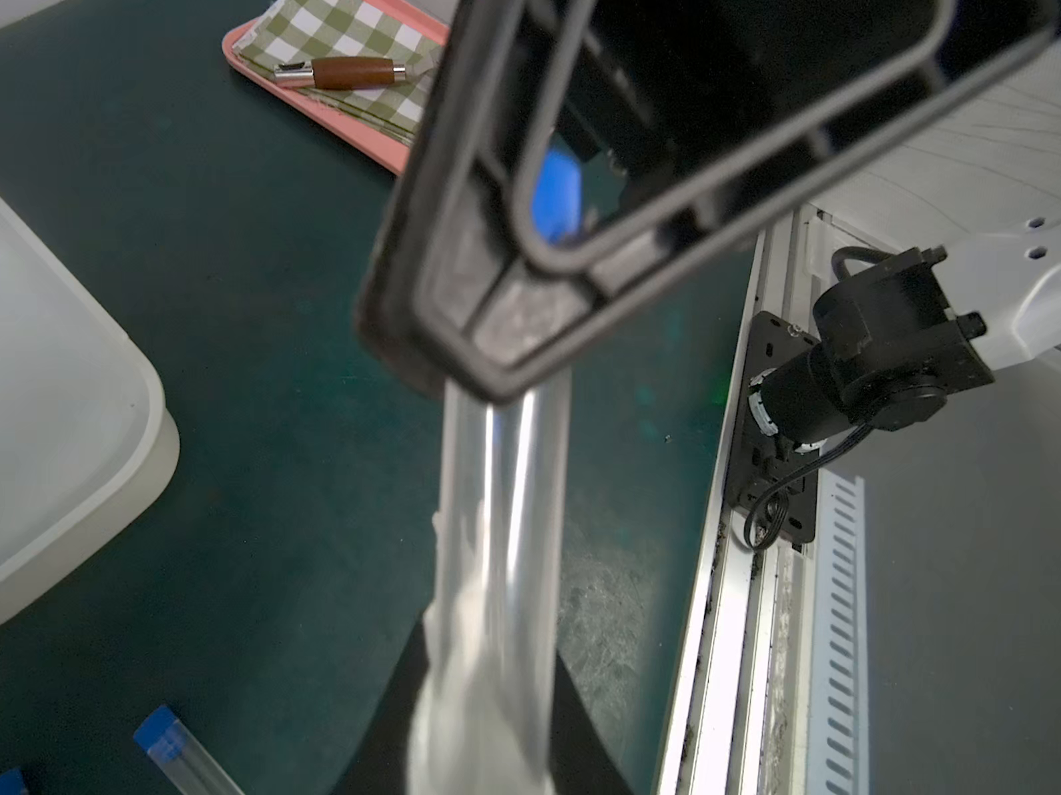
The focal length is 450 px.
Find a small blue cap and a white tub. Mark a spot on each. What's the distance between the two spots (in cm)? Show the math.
Small blue cap: at (158, 735), depth ≈ 21.7 cm
White tub: at (11, 432), depth ≈ 26.5 cm
Difference in the image plane ≈ 17.9 cm
Depth difference = 26.5 - 21.7 = 4.8 cm
Distance = √(difference in the image plane² + depth difference²) = √(17.9² + 4.8²) = 18.5 cm
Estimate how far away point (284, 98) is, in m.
0.42
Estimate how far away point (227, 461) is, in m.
0.28
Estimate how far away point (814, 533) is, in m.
0.34
